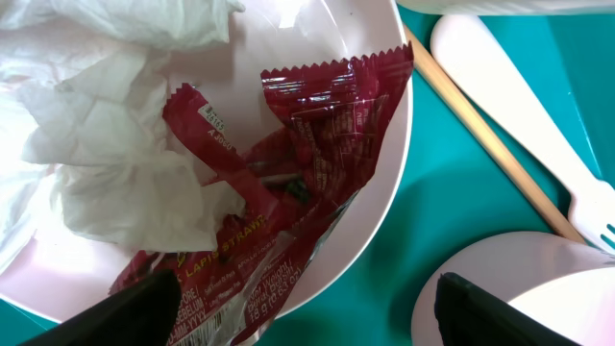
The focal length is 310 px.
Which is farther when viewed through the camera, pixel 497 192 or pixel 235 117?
pixel 497 192

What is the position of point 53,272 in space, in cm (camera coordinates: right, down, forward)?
(-10.9, 4.2, 13.2)

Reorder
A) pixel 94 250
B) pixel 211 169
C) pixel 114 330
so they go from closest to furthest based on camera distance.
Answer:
pixel 114 330 < pixel 211 169 < pixel 94 250

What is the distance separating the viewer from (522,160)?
14.2 cm

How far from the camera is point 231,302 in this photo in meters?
0.100

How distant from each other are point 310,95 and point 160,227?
0.069 meters

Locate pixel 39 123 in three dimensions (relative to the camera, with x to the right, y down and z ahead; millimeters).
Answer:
(-89, -17, 102)

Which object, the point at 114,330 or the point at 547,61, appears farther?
the point at 547,61

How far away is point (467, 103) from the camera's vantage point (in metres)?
0.127

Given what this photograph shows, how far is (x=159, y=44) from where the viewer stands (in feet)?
0.275

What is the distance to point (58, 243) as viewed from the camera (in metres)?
0.131

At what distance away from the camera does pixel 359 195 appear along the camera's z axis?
13.0 centimetres

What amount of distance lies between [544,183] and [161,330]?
168mm

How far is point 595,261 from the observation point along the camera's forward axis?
11.5cm

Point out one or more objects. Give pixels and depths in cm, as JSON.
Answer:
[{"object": "teal tray", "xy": [433, 216], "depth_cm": 15.0}, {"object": "white plastic fork", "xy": [520, 106], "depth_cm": 12.6}, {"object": "pale round plate", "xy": [393, 158], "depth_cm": 11.6}, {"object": "white bowl", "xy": [520, 279], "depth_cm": 11.8}, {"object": "thin wooden stick", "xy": [481, 135], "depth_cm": 13.3}, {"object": "crinkled red-and-silver foil wrapper", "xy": [317, 106], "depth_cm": 9.3}]

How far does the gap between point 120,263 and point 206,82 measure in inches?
3.63

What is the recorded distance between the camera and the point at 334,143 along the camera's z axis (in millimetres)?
95

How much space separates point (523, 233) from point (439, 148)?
6.3 centimetres
